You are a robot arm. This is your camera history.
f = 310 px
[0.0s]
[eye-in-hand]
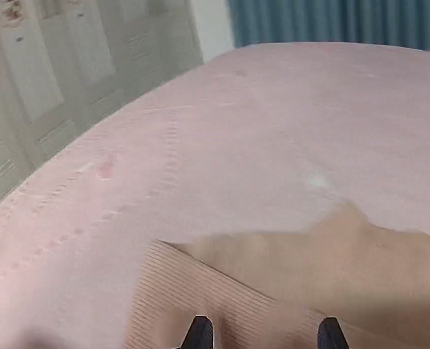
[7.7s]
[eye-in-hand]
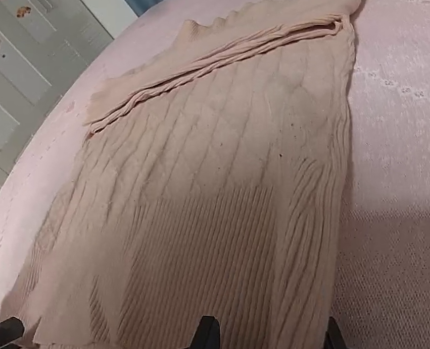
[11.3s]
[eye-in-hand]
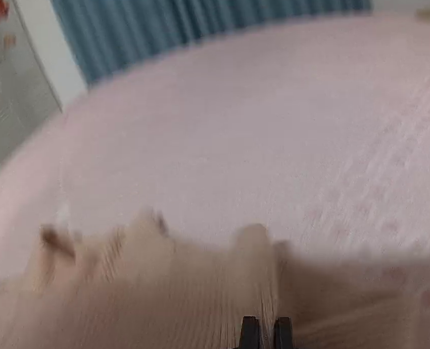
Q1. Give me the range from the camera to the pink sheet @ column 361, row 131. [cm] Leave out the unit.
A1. 27.7

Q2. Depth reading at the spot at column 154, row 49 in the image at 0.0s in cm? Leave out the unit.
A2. 202.1

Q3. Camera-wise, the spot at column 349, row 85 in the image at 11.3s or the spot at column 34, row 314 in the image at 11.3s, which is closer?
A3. spot at column 34, row 314 in the image at 11.3s

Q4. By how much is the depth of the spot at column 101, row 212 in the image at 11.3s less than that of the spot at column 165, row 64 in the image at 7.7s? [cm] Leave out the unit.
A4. 10.8

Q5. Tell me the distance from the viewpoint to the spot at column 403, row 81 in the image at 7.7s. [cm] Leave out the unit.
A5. 18.7

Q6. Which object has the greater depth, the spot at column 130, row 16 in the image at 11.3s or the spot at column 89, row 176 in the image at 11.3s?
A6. spot at column 130, row 16 in the image at 11.3s

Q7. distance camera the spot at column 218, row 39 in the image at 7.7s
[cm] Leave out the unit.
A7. 37.6

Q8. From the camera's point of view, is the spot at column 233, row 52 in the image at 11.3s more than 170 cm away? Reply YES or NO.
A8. NO

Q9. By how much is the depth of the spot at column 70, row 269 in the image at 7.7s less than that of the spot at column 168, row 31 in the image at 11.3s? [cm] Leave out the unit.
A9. 160.9

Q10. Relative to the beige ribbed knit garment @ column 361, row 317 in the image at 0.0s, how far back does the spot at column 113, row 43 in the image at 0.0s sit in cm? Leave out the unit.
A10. 153.2

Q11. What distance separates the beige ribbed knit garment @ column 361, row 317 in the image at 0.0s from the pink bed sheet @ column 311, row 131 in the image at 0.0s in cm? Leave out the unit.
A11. 34.5

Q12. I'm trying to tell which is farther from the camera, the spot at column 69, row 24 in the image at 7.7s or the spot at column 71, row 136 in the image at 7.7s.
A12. spot at column 69, row 24 in the image at 7.7s

